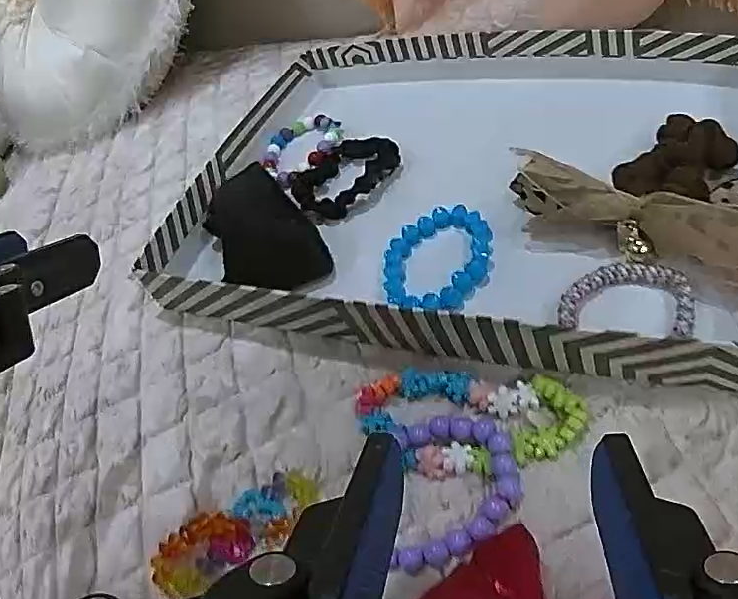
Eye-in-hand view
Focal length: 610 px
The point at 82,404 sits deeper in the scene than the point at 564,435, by 4.6 in.
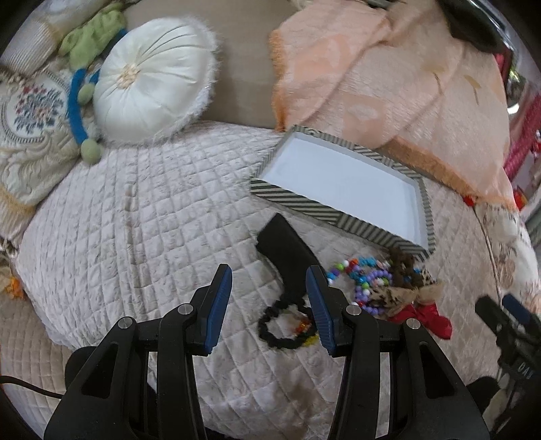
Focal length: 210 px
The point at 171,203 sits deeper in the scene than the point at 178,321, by 9.8 in.
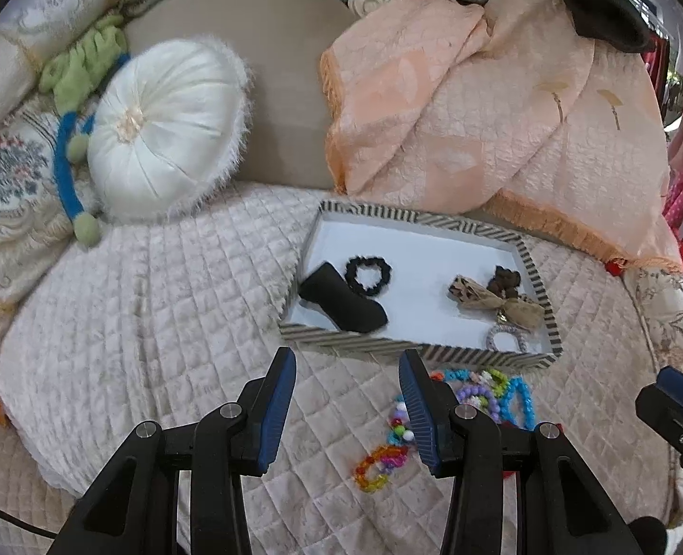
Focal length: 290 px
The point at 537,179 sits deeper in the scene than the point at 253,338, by 3.6 in.
